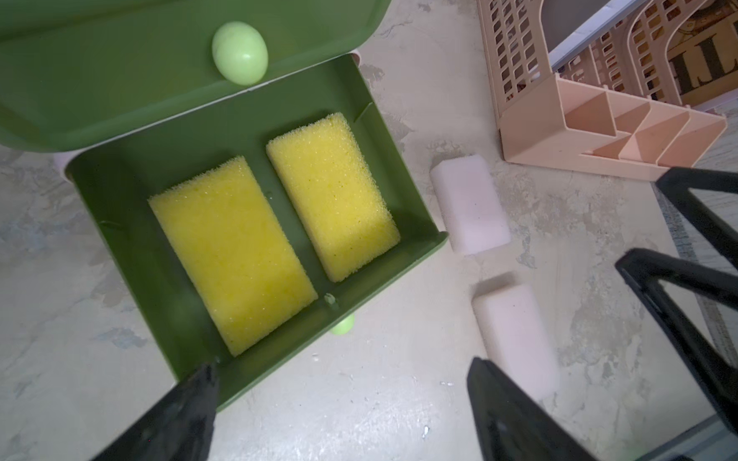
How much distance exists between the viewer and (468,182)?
1.172 ft

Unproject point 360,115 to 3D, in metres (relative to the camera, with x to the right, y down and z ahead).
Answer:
(-0.009, -0.093, 0.238)

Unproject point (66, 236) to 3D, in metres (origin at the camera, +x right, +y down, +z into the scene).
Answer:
(-0.272, 0.006, 0.233)

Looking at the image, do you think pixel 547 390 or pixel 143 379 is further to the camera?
pixel 547 390

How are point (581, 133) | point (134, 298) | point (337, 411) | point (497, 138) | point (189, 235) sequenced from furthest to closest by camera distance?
1. point (497, 138)
2. point (581, 133)
3. point (337, 411)
4. point (189, 235)
5. point (134, 298)

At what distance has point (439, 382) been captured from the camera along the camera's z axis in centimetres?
32.3

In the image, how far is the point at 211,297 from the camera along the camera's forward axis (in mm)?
182

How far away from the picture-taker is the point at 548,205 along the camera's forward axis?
1.418 ft

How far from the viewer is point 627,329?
43.5 centimetres

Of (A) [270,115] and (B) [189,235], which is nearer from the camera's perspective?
(B) [189,235]

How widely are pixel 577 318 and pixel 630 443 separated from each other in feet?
0.492

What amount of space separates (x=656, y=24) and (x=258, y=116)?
2.105 feet

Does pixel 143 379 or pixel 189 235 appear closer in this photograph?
pixel 189 235

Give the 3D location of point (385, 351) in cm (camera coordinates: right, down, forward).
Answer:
(1.6, 12.0, 30.9)

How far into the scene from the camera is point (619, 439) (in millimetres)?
393

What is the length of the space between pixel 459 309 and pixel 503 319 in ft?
0.166

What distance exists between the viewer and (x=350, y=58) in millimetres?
217

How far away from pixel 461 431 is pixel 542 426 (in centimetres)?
29.8

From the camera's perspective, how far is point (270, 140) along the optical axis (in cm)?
22.1

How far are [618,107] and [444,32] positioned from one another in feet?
0.862

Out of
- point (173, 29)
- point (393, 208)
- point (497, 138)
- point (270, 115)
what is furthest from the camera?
point (497, 138)

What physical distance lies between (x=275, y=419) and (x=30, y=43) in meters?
0.287

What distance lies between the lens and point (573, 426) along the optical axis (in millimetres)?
373
